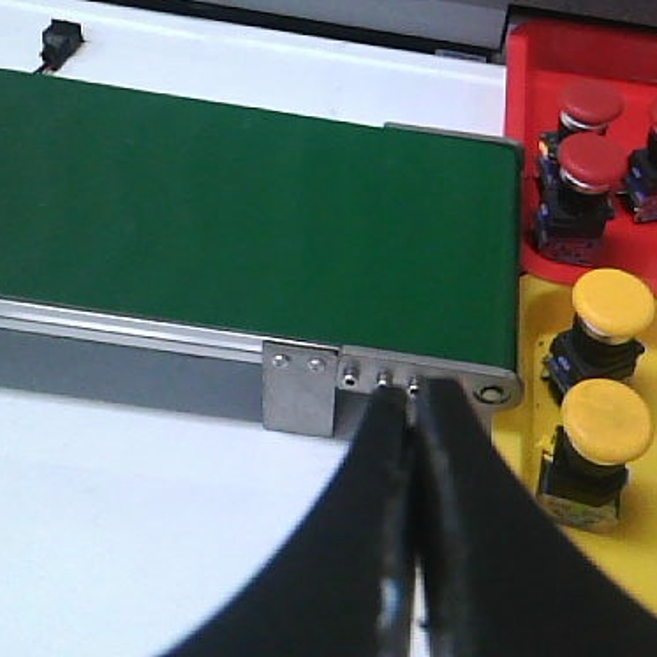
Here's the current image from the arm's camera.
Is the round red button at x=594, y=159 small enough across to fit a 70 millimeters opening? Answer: yep
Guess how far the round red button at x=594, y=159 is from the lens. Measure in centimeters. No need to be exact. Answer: 46
